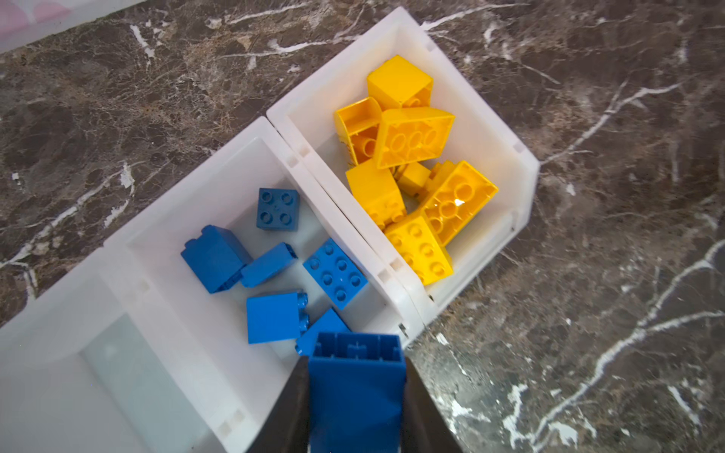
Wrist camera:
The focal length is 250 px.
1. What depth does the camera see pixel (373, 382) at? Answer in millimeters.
81 mm
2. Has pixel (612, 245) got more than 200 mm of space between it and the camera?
Yes
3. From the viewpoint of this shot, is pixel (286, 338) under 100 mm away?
No
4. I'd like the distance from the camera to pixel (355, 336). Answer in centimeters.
9.1 cm
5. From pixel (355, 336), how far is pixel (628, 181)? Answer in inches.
13.1 in
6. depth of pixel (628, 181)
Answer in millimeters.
257 mm
